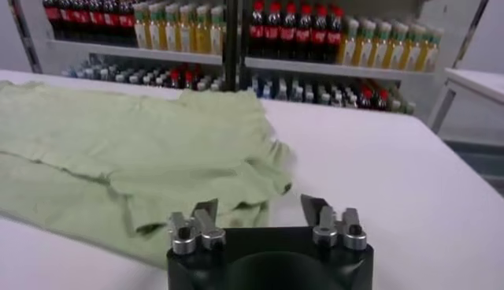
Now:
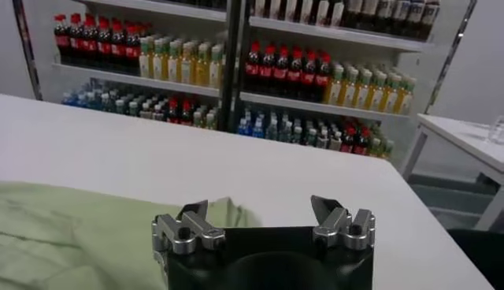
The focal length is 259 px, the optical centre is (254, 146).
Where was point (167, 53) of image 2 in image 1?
[164, 20]
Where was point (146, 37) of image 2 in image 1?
[140, 3]
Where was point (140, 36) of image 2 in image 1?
[133, 3]
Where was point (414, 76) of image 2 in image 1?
[441, 27]
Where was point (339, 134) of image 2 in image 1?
[355, 98]
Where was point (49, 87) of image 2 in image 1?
[47, 66]
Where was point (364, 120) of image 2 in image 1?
[381, 82]
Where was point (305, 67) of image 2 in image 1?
[315, 24]
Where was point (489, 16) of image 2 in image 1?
out of view
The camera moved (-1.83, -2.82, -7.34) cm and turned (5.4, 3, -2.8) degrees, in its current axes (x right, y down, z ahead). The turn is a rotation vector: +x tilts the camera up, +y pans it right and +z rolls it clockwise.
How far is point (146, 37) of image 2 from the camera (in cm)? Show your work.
Match in image 1: (140, 3)
Lens distortion: small
With the camera's turn undone = (140, 3) rotated by (-5.4, -3, 2.8) degrees = (136, 25)
Disparity in y = 25 − 37 = -12 px
Pixels from centre = 25 − 146 = -121 px
Depth = (focal length × move down − pixels from centre × move ahead) / disparity = (259 × (-2.82) − (-121) × (-7.34)) / (-12) = (-730.38 − 888.14) / (-12) = -1618.52 / (-12) = 134.9 cm
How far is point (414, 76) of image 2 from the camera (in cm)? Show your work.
Match in image 1: (441, 27)
Lens distortion: small
With the camera's turn undone = (441, 27) rotated by (-5.4, -3, 2.8) degrees = (420, 67)
Disparity in y = 67 − 76 = -9 px, too small to triangulate
Estimated depth ≈ 131.9 cm
